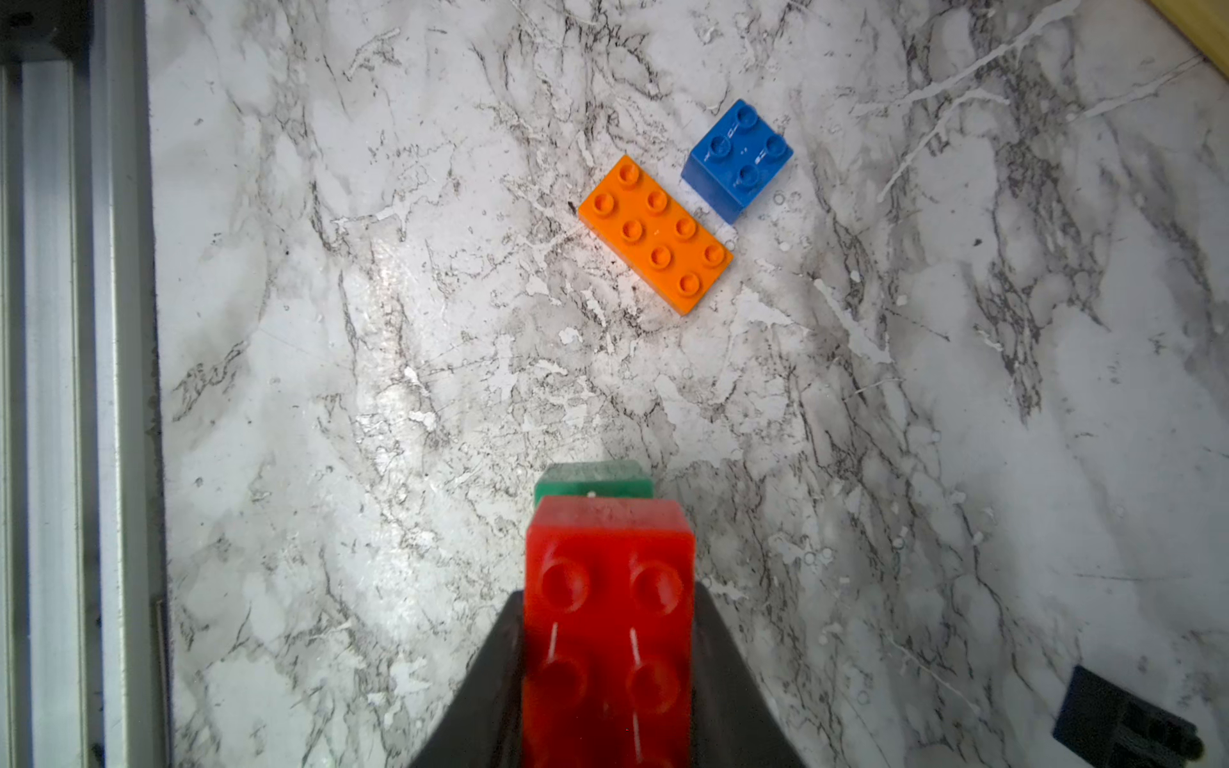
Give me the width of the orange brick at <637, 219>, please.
3.4 centimetres
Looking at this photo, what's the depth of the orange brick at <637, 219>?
18.5 centimetres
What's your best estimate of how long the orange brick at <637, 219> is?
6.4 centimetres
